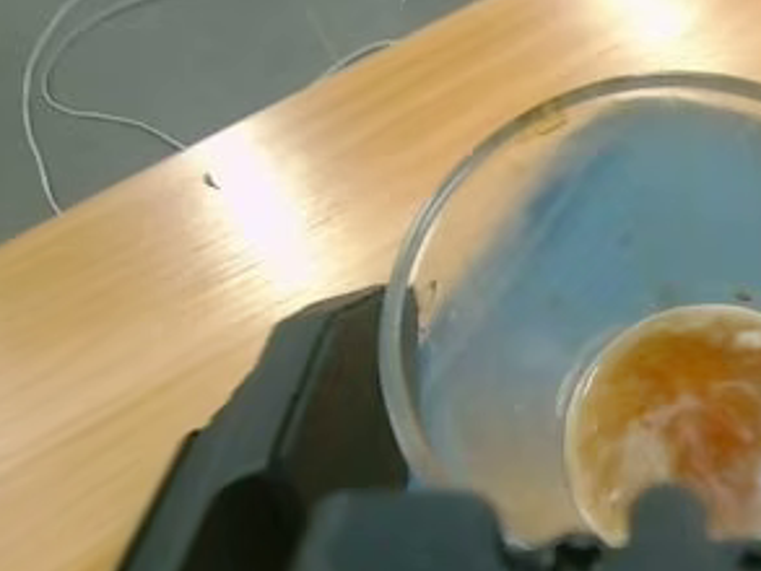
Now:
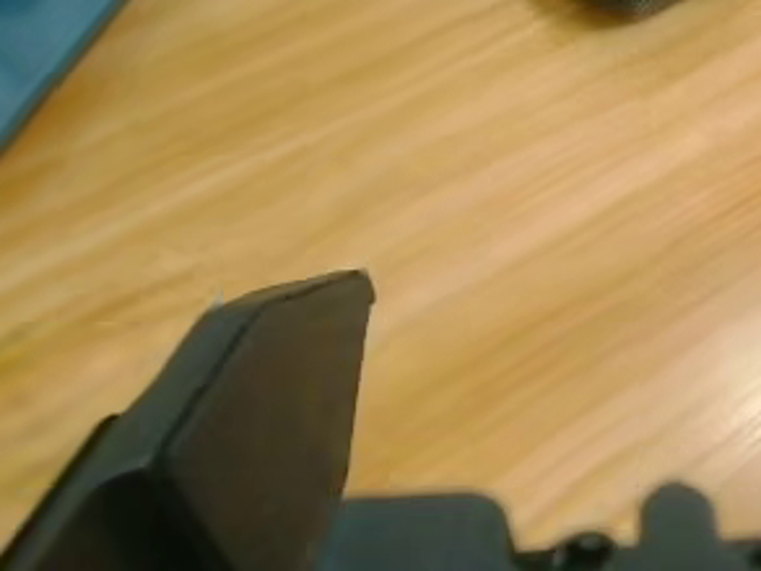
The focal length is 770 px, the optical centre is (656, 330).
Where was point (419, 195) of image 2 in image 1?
out of view
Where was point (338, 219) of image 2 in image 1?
out of view
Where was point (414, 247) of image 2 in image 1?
out of view
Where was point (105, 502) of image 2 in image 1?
on the gripper
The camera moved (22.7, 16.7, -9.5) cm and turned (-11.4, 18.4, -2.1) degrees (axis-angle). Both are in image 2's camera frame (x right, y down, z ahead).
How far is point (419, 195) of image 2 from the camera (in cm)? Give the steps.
In image 1: out of view, so can't triangulate
Depth ≈ 33.3 cm
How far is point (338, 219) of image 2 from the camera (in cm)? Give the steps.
In image 1: out of view, so can't triangulate
Depth ≈ 32.4 cm
